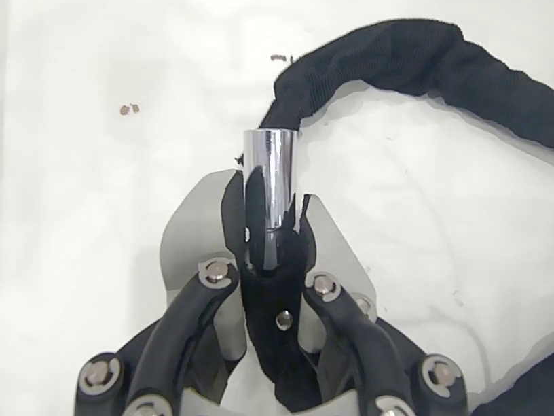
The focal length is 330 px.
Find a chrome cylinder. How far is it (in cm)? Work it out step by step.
Position in the image: (267, 160)
Opposite edges: (269, 129), (272, 270)
Apparent size = sqrt((272 - 269)^2 + (270 - 129)^2) = 141 px
Real size ≈ 5.0 cm
Distance from the camera = focal length * real size / apparent size = 330 * 5.0 / 141 = 11.7 cm
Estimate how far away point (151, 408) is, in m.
0.060
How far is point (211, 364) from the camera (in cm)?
8.4
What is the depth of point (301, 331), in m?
0.094
